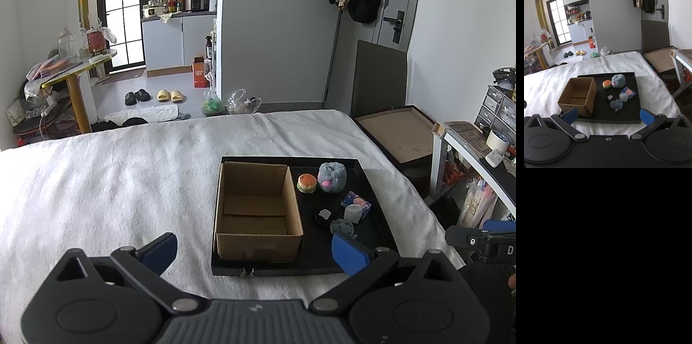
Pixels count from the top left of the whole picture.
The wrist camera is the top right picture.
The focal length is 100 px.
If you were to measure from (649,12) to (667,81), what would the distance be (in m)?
1.050

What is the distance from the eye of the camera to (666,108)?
386 mm

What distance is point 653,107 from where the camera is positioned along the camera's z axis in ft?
1.345

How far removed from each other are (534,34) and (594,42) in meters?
1.334

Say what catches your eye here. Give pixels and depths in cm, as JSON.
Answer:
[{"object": "box", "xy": [579, 95], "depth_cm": 51.3}, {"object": "flat plush", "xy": [616, 104], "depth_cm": 44.1}]

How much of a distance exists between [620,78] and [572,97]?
0.285m

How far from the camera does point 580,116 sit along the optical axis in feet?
1.372

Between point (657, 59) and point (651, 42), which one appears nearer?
point (657, 59)

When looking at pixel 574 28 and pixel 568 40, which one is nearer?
pixel 574 28

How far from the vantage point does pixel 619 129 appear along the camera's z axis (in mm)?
364

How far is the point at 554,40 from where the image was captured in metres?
2.641

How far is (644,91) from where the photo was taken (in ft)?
1.599

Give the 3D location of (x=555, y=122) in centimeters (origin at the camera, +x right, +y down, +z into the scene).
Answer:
(-4.5, 3.3, 6.8)

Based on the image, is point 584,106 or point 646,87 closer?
point 584,106

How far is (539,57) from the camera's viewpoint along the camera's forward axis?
1.070 meters

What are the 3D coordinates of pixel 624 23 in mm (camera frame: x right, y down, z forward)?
(277, -1028, 1396)

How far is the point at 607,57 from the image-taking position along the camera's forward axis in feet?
2.755

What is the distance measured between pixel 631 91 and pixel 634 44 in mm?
1472
